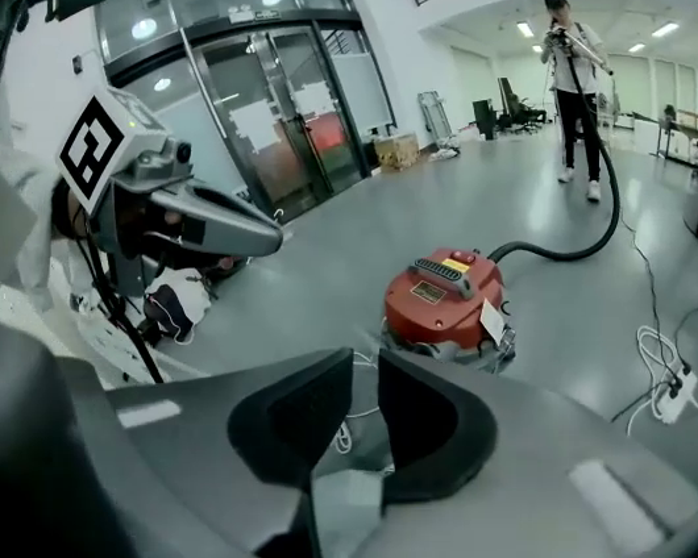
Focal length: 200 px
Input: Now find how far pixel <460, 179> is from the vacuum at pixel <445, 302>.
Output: 209 cm.
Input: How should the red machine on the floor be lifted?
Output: It should be lifted by the handle on its top, with care taken not to pull on the attached hose.
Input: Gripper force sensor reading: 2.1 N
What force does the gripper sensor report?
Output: The gripper sensor reports a force of 2.1 N.
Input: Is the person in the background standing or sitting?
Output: The person is standing.
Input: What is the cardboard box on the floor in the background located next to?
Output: The cardboard box is next to the glass double doors.
